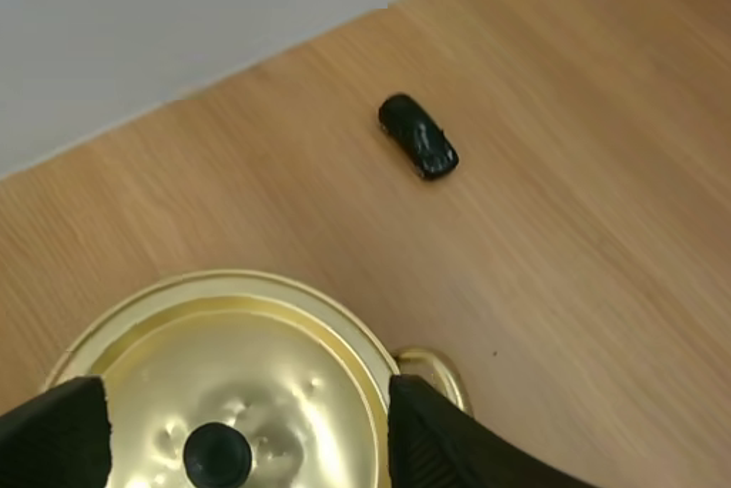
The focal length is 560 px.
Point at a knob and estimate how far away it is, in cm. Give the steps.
Position in the image: (218, 458)
Opposite edges: (192, 483), (241, 434)
Apparent size = √((241 − 192)² + (483 − 434)²) = 69 px
True size ≈ 2.5 cm
Distance = focal length × true size ÷ apparent size = 560 × 2.5 ÷ 69 = 20.3 cm
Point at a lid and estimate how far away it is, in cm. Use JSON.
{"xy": [284, 388], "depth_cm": 24.3}
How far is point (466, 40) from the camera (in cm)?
43.3
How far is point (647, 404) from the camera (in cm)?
32.2
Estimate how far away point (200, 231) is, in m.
0.355
